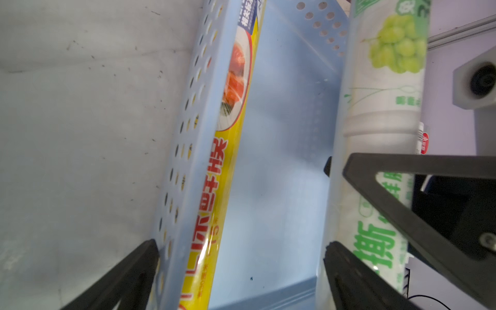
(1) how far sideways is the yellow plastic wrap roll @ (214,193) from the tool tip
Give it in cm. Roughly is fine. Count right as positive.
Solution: -2
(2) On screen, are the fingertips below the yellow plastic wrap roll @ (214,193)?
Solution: yes
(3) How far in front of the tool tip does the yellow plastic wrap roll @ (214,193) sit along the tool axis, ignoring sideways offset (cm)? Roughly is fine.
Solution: 3
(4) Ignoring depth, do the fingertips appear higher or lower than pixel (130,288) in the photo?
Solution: higher
